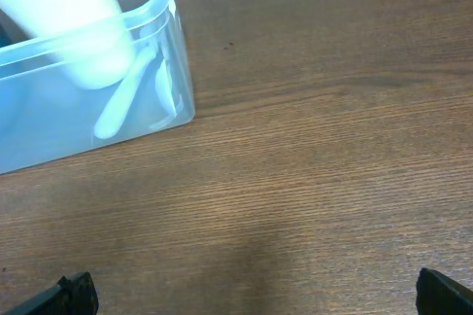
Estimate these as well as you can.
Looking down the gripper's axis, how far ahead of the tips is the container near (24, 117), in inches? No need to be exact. Around 5 inches forward.
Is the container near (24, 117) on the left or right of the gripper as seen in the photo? Easy: left.
